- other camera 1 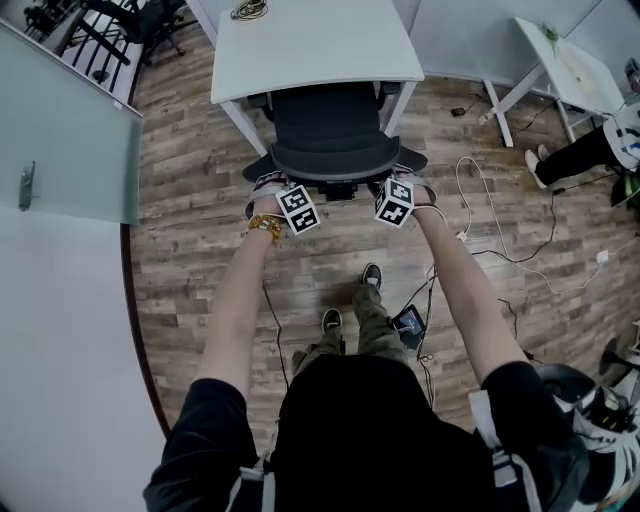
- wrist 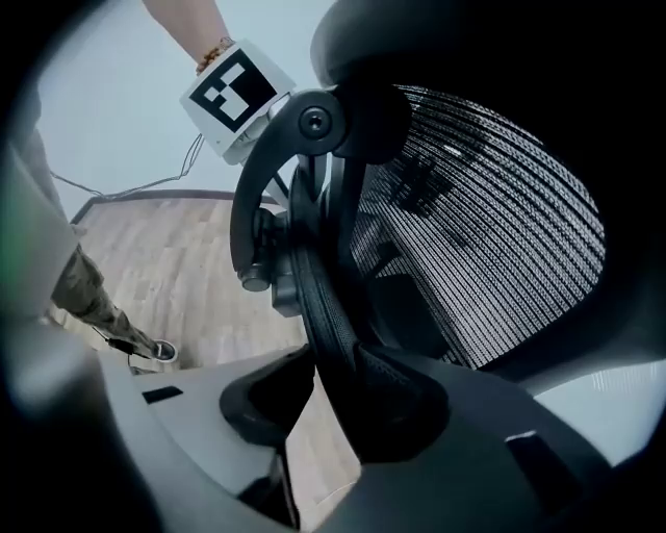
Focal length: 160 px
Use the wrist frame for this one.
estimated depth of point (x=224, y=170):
1238 mm
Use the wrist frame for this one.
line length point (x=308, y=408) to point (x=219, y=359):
537 mm
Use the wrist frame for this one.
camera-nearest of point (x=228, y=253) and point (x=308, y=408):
point (x=308, y=408)
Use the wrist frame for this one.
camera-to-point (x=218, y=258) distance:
1008 mm
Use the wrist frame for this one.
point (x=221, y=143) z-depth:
107 mm
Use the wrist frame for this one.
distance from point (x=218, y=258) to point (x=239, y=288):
313 mm
